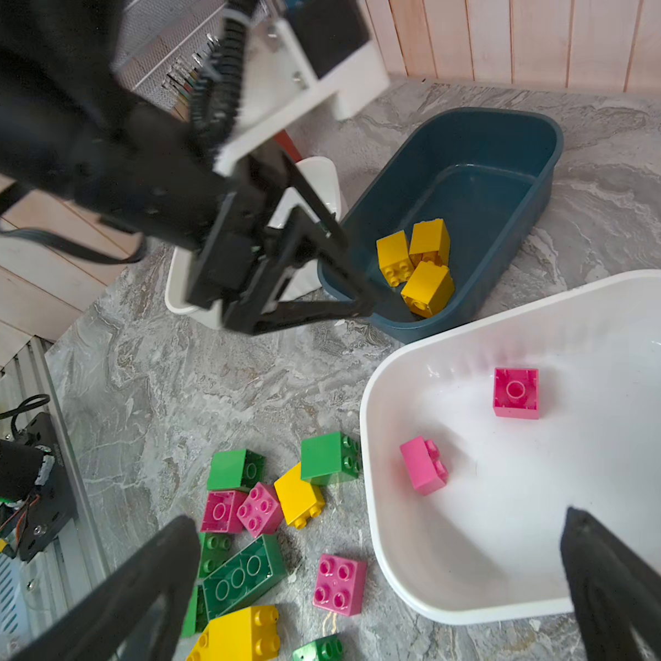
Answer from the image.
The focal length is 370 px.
1. How far does the green lego at <254, 570> sit to either side of the jaws? Round it.
left 10 centimeters
2. How far does the pink lego at <342, 574> sit to either side of the jaws? Round it.
left 2 centimeters
3. What's the approach distance from the fingertips to the green lego at <254, 570>? Round it.
12 centimeters
4. How far is the pink lego at <342, 574> from me, looking through this camera? Round it.
27 centimeters
